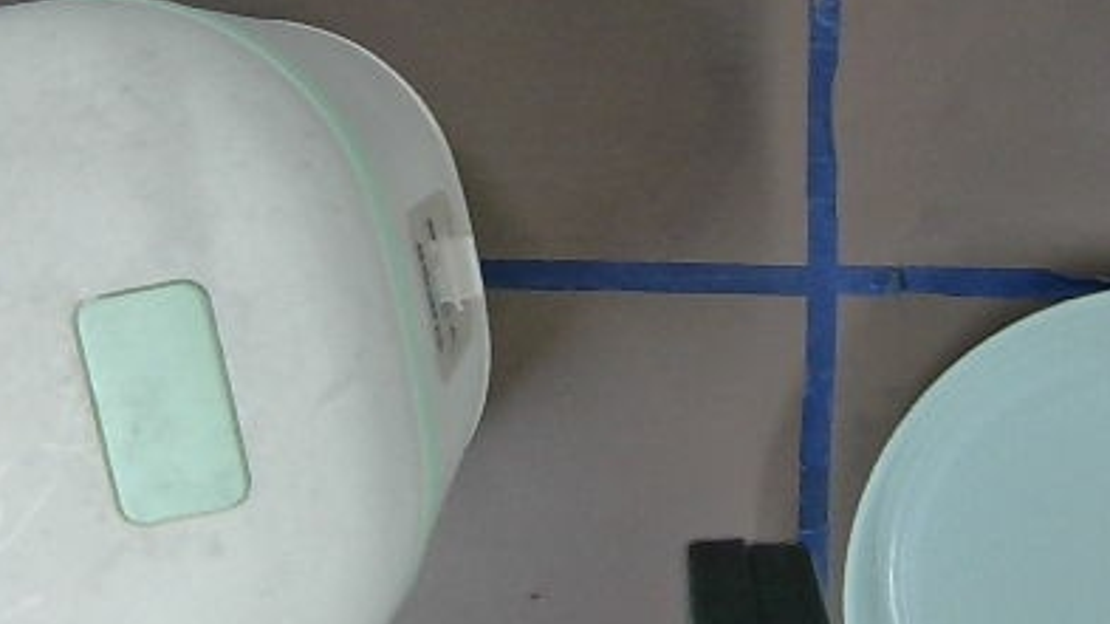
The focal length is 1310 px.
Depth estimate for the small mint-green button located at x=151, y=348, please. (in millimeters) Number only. 249
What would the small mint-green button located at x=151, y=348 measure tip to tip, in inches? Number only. 1.8
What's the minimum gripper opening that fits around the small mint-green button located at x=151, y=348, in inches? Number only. 1.0
